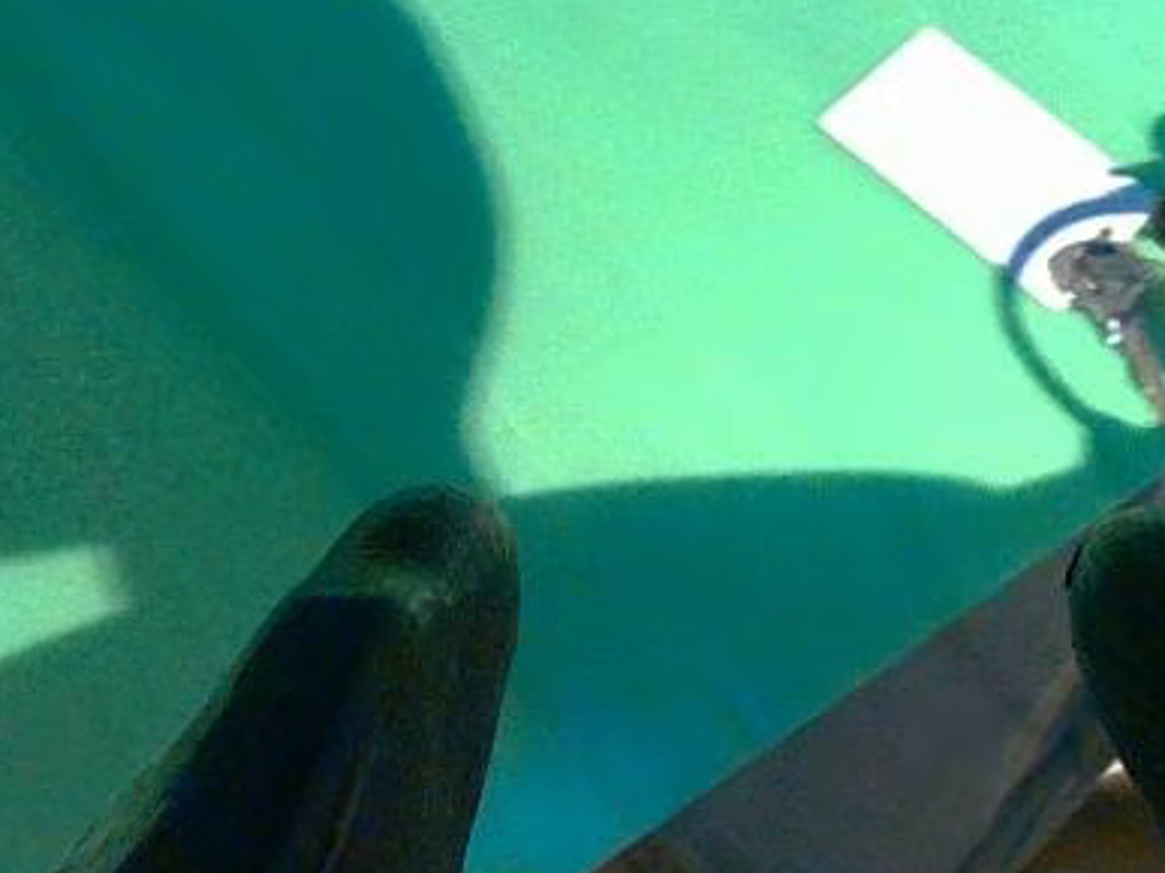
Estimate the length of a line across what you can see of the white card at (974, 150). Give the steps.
Physical size: about 7.0 cm
Edges: (873, 71), (1083, 236)
Size in pixels = sqrt((1083 - 873)^2 + (236 - 71)^2) = 267 px
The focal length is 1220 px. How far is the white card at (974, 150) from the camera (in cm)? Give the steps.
Depth = focal length * physical size / size in pixels = 1220 * 7.0 / 267 = 32.0 cm
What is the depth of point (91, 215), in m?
0.259
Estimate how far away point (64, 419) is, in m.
0.238
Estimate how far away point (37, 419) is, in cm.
23.7
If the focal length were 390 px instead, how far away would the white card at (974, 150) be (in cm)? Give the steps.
Depth = focal length * physical size / size in pixels = 390 * 7.0 / 267 = 10.2 cm
